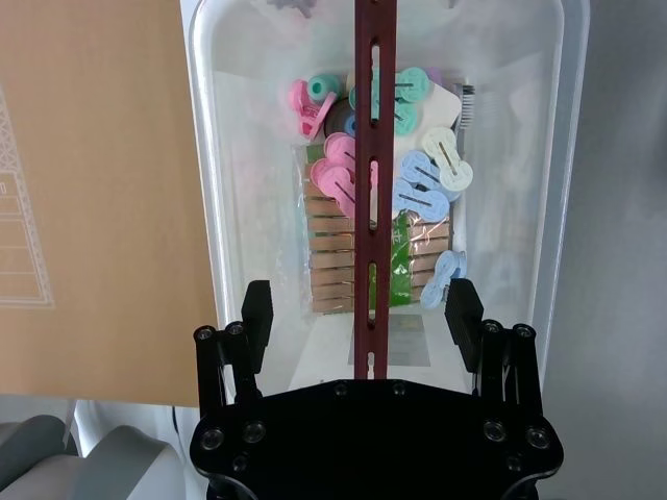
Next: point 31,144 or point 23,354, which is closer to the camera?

Point 31,144

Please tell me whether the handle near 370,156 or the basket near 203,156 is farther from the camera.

The basket

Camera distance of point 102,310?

482 millimetres

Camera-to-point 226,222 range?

241 millimetres

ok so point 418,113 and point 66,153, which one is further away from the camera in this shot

Point 66,153

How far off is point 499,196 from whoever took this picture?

341 millimetres

